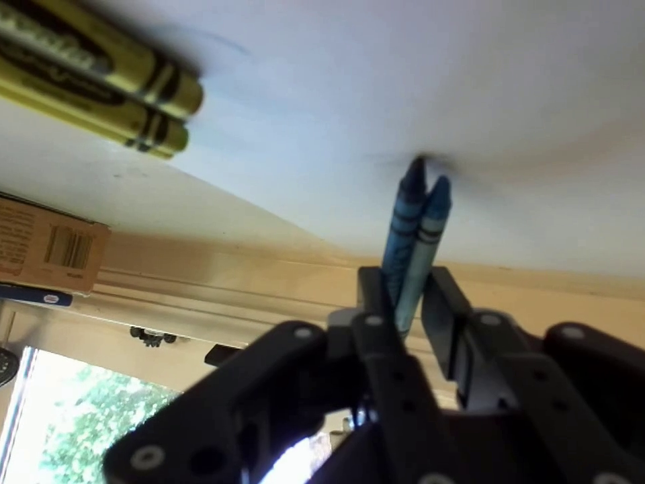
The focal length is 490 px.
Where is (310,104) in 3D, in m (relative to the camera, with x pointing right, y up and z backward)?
(-0.003, 0.030, -0.107)

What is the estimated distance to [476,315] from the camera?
0.128 m

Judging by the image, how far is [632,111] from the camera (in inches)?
3.49

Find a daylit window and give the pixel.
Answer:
[87,417]

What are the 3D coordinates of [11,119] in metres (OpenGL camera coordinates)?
(-0.099, 0.039, -0.154)

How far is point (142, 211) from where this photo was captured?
281mm

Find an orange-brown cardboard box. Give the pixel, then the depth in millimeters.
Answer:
(0,231), 298 millimeters

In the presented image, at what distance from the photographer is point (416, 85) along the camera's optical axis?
91mm

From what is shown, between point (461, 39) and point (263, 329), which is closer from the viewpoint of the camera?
point (461, 39)

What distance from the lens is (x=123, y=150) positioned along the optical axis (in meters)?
0.168

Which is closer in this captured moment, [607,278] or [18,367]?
[607,278]

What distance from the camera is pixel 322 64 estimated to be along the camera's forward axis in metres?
0.090

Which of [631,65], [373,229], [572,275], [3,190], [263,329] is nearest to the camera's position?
[631,65]

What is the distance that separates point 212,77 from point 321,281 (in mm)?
271

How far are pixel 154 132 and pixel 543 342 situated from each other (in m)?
0.109

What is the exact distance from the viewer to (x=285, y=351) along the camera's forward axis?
0.361 ft

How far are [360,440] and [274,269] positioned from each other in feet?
0.978

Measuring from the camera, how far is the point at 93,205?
288mm
